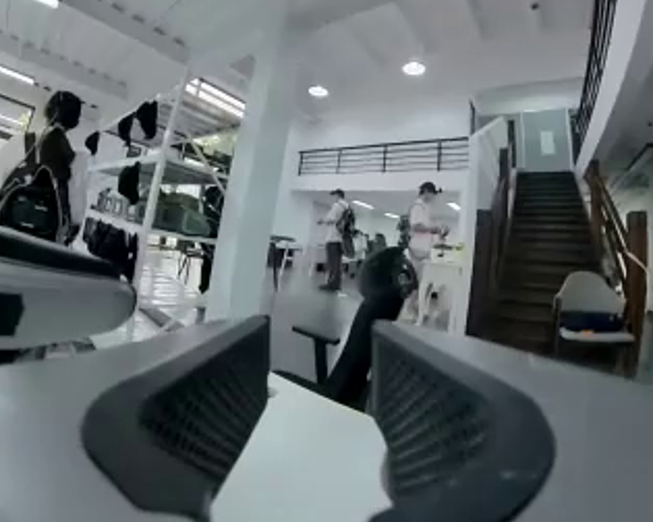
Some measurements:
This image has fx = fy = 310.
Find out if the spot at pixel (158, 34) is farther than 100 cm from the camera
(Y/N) Y
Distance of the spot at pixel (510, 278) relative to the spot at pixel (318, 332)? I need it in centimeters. approx 296.8 cm
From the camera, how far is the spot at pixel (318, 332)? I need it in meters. It's 1.476 m away.
